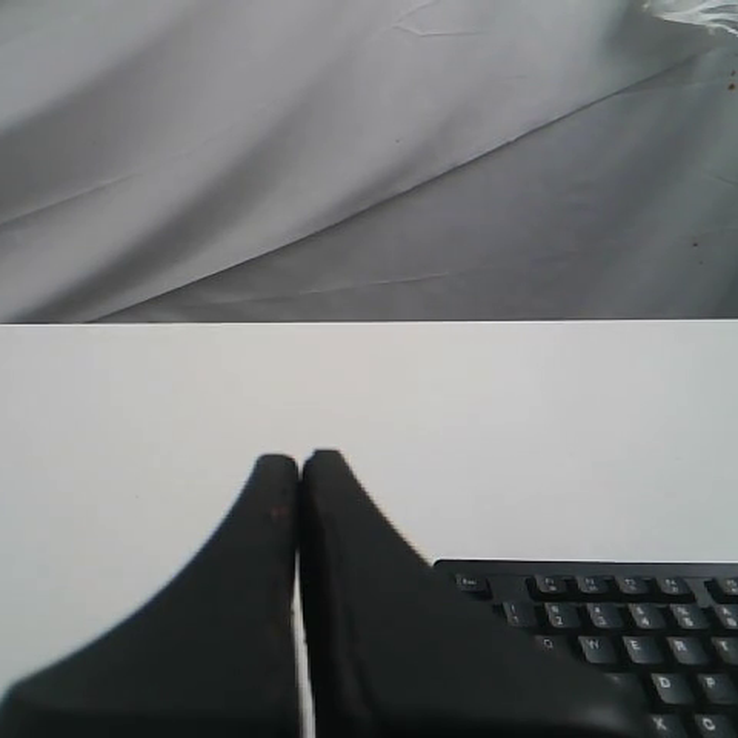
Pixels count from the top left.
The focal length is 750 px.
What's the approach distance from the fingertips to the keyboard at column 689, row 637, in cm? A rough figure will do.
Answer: around 15 cm
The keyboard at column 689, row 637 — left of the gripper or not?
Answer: no
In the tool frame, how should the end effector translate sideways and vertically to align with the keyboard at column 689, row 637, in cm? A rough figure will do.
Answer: right by 16 cm, then down by 16 cm
